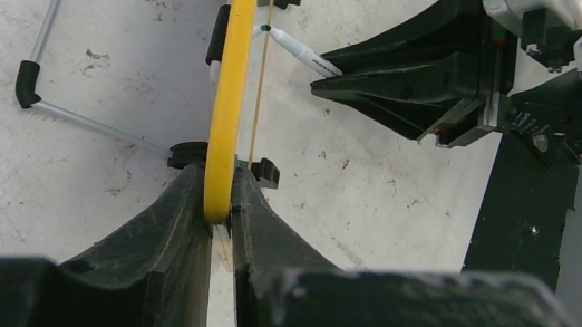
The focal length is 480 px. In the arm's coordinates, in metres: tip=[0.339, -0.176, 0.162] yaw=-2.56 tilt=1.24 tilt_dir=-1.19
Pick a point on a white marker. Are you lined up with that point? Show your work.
White marker: at (296, 48)
Spot straight below the gripper: (90, 218)
Gap right in the picture ≈ 0.101 m
Gap up in the picture ≈ 0.106 m
Picture right, in the arm's axes = (cos(yaw), sin(yaw)) = (cos(-2.56), sin(-2.56)) = (-0.836, -0.549)
Picture up, in the arm's axes = (-sin(yaw), cos(yaw)) = (0.549, -0.836)
Move = gap right × picture right + gap up × picture up = 0.101 × (-0.836, -0.549) + 0.106 × (0.549, -0.836) = (-0.026, -0.144) m
New position = tip + move = (0.339, -0.176) + (-0.026, -0.144) = (0.313, -0.320) m
Distance to move = √((-0.026)² + (-0.144)²) = 0.146 m
Lined up (within 0.02 m)? 0.146 ≥ 0.02, so no
